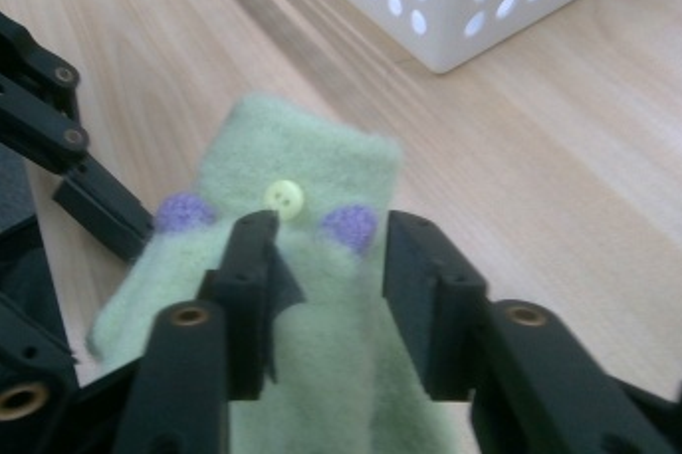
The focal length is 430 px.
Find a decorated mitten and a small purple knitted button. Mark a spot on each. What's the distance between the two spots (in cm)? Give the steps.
Decorated mitten: at (292, 163), depth: about 10.1 cm
Small purple knitted button: at (185, 211), depth: about 9.6 cm
Offset across the image: about 2.6 cm
Depth offset = 10.1 - 9.6 = 0.5 cm
Straight-line distance = sqrt(offset across the image^2 + depth offset^2) = sqrt(2.6^2 + 0.5^2) = 2.6 cm
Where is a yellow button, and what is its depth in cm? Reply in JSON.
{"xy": [284, 195], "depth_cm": 9.8}
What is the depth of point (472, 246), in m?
0.144
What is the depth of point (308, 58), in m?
0.199
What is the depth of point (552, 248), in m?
0.139
